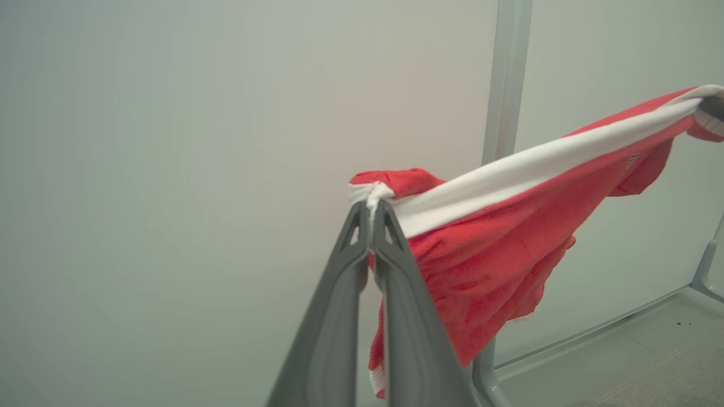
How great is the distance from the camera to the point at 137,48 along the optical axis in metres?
0.28

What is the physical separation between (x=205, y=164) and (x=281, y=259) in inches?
6.09

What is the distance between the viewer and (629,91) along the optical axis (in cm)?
49.0

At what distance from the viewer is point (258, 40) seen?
0.988 ft

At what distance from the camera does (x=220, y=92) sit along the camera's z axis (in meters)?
0.30

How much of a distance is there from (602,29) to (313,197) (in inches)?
21.32

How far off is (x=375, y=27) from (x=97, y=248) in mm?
419

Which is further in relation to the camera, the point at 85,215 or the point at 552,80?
the point at 552,80

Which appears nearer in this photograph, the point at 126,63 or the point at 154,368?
the point at 126,63

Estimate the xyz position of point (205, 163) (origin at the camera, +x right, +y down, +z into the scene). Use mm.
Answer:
(-184, -33, 316)

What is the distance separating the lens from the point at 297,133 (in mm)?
336

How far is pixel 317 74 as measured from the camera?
323 millimetres

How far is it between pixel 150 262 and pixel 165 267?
0.056 ft

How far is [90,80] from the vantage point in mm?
270

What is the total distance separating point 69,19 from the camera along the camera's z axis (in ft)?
0.84

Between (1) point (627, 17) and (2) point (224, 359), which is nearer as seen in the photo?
(2) point (224, 359)

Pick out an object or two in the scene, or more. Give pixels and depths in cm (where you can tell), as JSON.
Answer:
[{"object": "red garment", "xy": [486, 249]}, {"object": "pale wall", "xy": [170, 141], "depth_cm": 30.0}, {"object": "grey metal post", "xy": [509, 74], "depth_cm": 40.7}, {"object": "metal rail", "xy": [579, 337], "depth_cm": 64.7}]

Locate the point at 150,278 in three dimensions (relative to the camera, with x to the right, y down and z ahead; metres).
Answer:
(-0.266, 0.108, 0.333)
